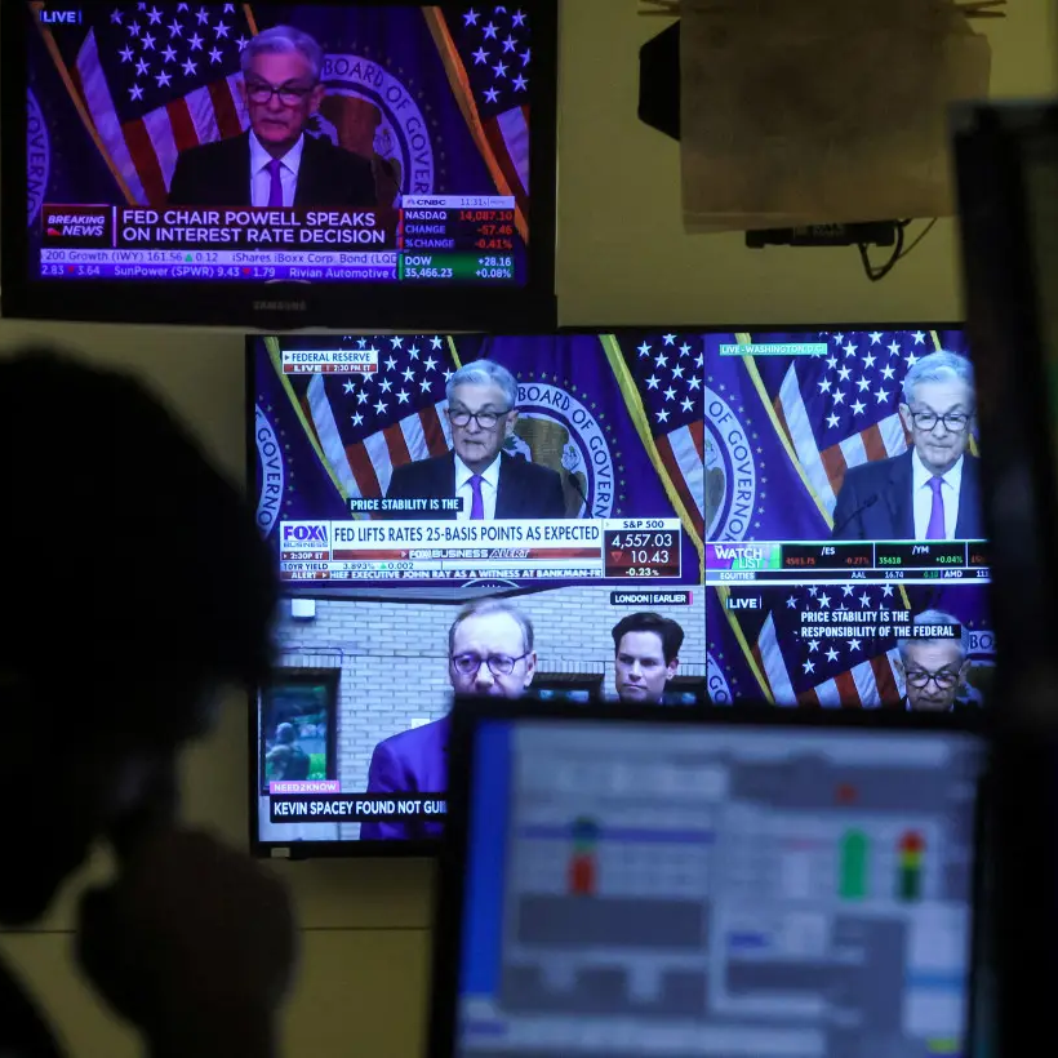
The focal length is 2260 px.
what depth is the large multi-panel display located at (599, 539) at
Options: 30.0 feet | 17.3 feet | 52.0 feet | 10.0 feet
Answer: 10.0 feet
